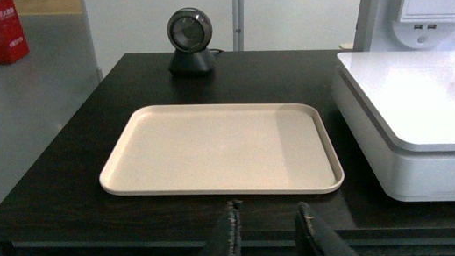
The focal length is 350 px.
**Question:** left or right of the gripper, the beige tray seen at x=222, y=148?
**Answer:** The answer is left.

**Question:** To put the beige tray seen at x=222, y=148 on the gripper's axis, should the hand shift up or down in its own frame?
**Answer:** It's down.

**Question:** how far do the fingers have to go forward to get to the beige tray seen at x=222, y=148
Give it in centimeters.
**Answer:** Something like 34.9 centimeters.

